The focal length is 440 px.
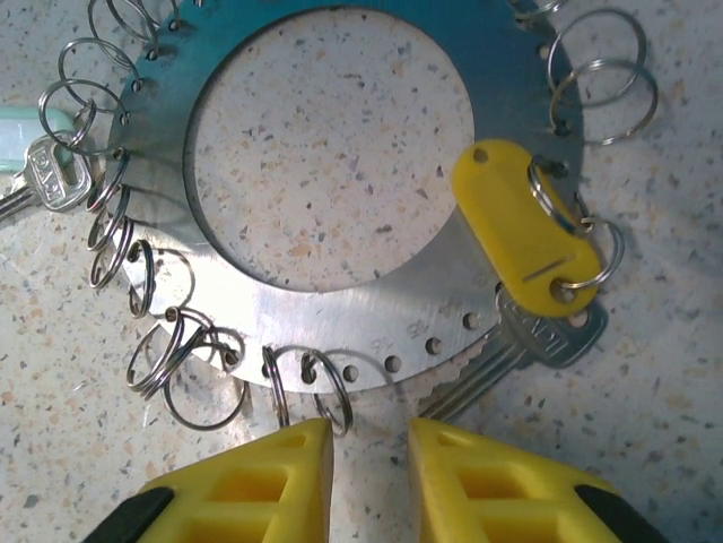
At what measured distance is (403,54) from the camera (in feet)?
0.42

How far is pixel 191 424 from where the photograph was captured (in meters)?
0.12

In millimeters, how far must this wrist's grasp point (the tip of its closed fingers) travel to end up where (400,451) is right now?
24

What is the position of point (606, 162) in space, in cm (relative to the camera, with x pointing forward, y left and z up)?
(11.4, -6.3, 2.9)

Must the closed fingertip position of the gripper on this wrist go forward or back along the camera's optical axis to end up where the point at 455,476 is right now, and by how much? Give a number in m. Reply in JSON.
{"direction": "back", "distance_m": 0.025}

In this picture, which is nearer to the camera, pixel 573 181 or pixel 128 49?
pixel 573 181

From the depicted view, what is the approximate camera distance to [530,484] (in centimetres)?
6.5

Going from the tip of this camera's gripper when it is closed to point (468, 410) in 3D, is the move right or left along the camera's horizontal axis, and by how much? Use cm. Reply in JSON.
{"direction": "right", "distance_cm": 2.5}

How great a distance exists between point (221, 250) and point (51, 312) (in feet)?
0.20

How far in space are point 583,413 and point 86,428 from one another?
0.14 metres

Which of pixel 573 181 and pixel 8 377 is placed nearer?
pixel 573 181

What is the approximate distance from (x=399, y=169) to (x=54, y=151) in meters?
0.12

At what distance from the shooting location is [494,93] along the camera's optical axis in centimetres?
12.1

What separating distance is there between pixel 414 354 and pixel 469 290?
0.02 m

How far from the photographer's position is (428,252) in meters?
0.12

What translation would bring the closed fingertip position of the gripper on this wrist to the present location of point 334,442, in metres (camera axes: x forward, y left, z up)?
(0.024, 0.009, -0.009)

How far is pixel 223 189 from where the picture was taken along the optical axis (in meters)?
0.13

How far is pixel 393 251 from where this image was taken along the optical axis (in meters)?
0.12

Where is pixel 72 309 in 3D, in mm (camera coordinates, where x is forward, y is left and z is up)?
(138, 91, -10)

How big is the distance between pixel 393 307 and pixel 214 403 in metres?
0.06

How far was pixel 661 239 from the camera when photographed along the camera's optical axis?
10.9cm

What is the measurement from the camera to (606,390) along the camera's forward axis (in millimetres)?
106

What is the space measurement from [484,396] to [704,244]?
6.5cm

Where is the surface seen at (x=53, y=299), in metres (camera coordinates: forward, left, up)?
(0.139, 0.099, -0.007)
